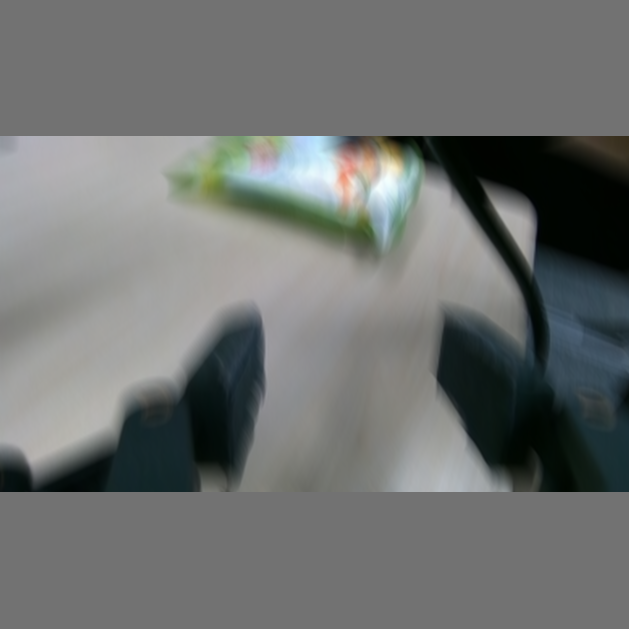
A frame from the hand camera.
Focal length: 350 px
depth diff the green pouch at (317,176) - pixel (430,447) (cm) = 11
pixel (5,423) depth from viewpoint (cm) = 16
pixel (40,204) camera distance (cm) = 28
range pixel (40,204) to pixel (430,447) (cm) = 33
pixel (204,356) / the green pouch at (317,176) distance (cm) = 24
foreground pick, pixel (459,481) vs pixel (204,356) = pixel (204,356)
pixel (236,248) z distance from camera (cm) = 27
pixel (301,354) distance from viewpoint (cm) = 20
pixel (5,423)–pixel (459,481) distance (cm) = 21
